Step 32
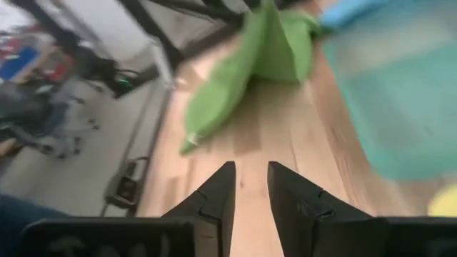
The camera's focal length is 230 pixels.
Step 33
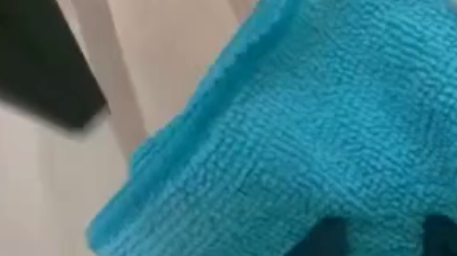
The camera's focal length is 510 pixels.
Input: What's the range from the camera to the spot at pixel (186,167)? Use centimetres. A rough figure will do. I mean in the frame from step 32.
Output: About 39 centimeters
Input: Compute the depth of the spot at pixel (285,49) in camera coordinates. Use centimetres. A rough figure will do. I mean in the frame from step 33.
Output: About 14 centimeters
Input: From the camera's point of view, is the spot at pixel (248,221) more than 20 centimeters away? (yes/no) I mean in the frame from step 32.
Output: Yes
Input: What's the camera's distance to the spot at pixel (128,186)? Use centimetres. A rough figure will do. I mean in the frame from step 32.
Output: About 39 centimeters
